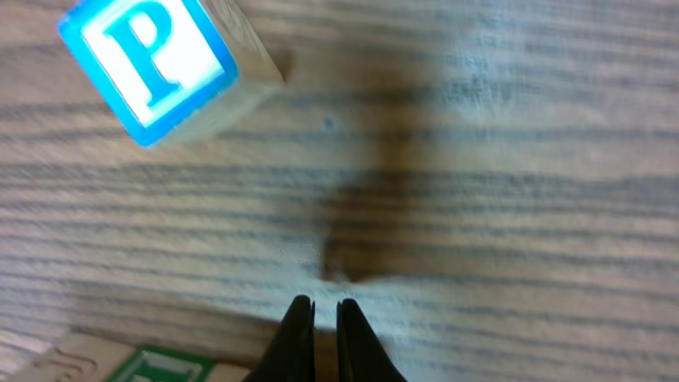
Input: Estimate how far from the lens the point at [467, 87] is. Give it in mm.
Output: Roughly 89 mm.
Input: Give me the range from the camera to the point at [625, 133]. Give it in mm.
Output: I'd say 87 mm.
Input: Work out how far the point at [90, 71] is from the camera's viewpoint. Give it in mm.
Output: It's roughly 71 mm from the lens.
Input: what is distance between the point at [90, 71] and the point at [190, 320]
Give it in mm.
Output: roughly 86 mm
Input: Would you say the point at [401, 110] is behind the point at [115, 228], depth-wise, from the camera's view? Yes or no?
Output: no
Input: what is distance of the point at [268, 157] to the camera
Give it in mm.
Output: About 102 mm.
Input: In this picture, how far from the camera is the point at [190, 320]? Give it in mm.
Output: It's roughly 120 mm from the lens.
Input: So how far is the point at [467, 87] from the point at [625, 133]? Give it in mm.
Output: I'd say 41 mm.
